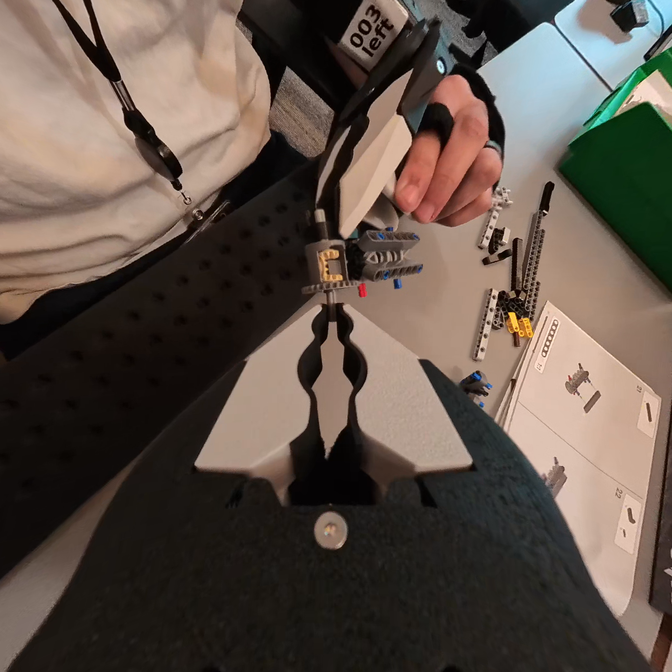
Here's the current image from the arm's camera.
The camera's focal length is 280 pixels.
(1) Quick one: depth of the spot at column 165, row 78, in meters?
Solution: 0.216 m
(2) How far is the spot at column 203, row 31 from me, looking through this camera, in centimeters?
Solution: 23.1 cm
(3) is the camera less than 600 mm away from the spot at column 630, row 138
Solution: Yep
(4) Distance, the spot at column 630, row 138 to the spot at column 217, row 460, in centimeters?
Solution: 51.3 cm
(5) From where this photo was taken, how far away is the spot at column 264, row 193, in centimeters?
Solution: 25.2 cm
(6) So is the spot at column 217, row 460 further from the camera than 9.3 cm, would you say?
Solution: Nope
